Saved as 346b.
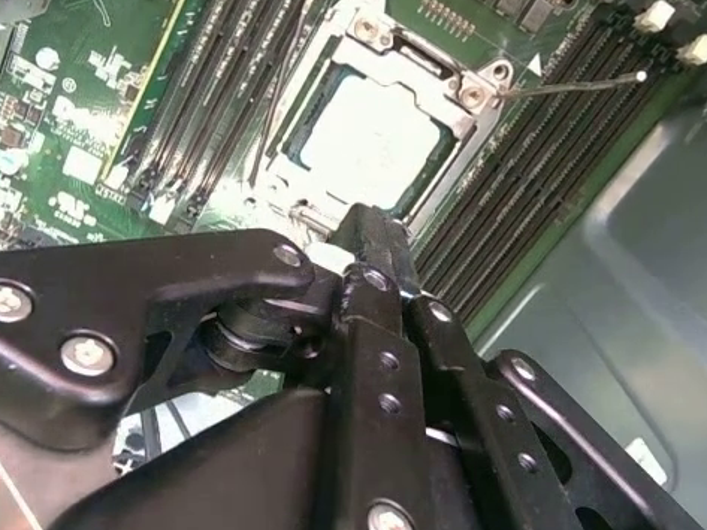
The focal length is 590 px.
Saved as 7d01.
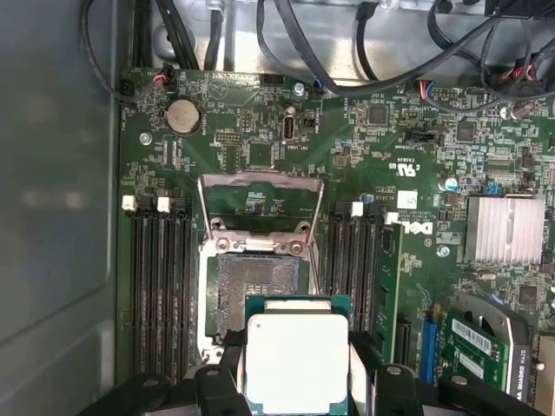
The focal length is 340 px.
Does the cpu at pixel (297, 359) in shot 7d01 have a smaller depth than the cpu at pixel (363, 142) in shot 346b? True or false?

true

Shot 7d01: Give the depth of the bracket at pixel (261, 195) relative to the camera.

roughly 221 mm

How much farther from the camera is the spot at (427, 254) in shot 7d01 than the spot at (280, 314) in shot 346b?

119 mm

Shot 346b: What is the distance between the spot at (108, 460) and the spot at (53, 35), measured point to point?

roughly 204 mm

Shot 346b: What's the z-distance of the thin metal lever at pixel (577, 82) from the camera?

roughly 224 mm

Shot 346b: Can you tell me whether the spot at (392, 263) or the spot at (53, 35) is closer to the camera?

the spot at (392, 263)

